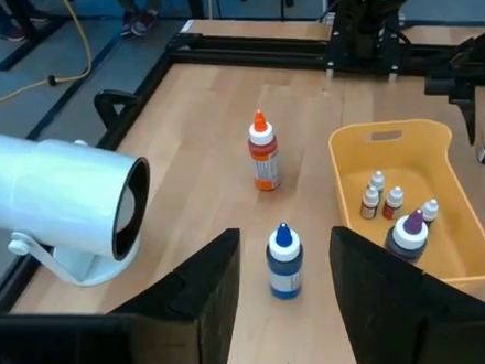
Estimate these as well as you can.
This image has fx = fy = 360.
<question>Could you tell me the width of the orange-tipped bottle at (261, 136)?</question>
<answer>1.3 in</answer>
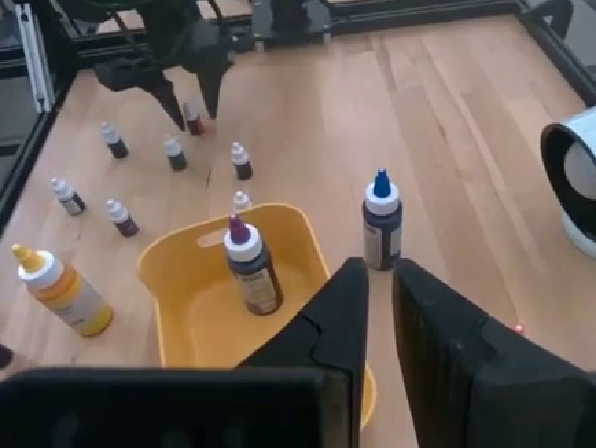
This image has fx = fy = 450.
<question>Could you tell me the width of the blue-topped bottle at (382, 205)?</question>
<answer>1.3 in</answer>
